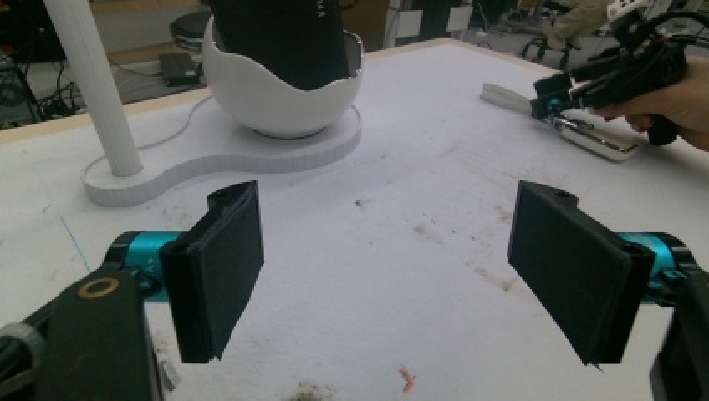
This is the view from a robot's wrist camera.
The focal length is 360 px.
Are the camera and point column 383, row 82 less than 30 centimetres apart? Write 1 for yes and 0 for no.
0
Give me the range from the camera to point column 201, row 162. Round it. Don't use digits.
Twenty-nine centimetres.
Measure how far point column 447, row 45 and point column 79, row 248 are from each other. Round it. Don't use digits.
Sixty-six centimetres.
Is point column 447, row 45 more distant from the camera than 40 centimetres? Write 1 for yes and 0 for no.
1
the depth at point column 693, row 239? Round it. Don't use digits.
Twenty-eight centimetres.
What is the depth value of point column 79, row 248? Round it. Don't use digits.
Twenty-three centimetres.
